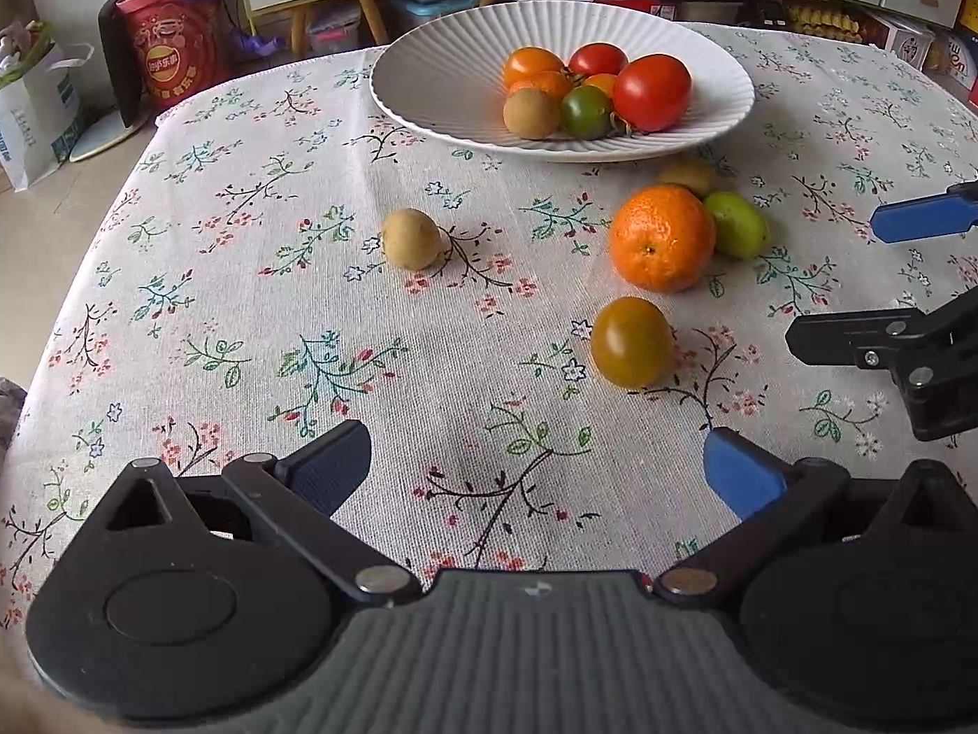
Quick one: is the orange-green tomato located at (632,339) under 60 mm wide? True or false? true
Is it the orange-green tomato located at (632,339) or the big red tomato located at (651,96) that's closer to the camera? the orange-green tomato
Range to the floral cloth located at (236,311)? 199 mm
